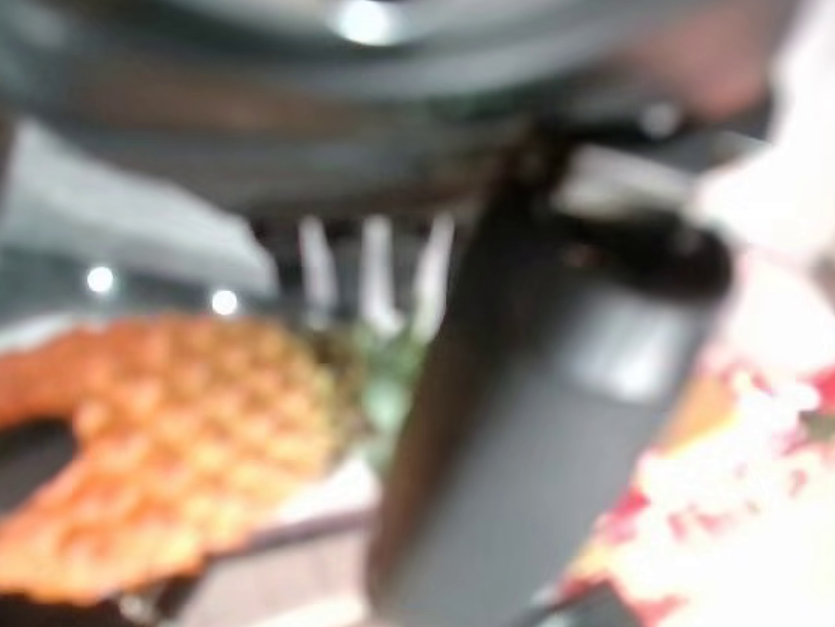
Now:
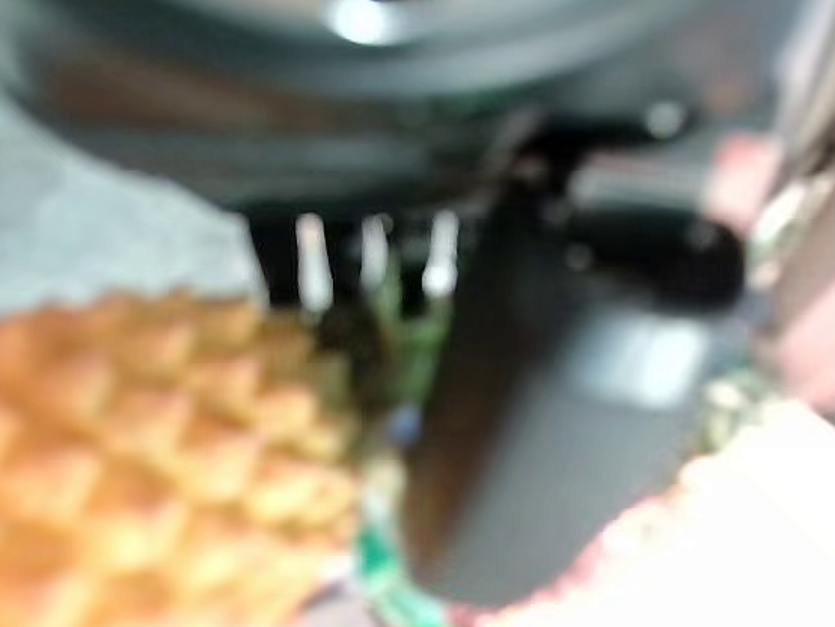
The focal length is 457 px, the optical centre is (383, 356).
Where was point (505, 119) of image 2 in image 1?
on the gripper
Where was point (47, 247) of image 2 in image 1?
hidden
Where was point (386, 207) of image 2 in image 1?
on the gripper
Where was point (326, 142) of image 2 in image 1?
on the gripper
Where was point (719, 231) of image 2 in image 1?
on the gripper
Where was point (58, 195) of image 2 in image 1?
hidden
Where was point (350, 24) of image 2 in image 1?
on the gripper
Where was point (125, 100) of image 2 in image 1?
on the gripper
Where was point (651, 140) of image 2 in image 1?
on the gripper
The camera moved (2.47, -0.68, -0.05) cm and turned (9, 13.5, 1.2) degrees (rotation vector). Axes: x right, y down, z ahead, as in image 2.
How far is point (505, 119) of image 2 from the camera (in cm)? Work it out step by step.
Match in image 1: it moves with the camera, so can't triangulate
Depth by eye ≈ 4.7 cm
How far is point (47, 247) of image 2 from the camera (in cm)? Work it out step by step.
Match in image 1: hidden, so can't triangulate
Depth by eye ≈ 47.9 cm
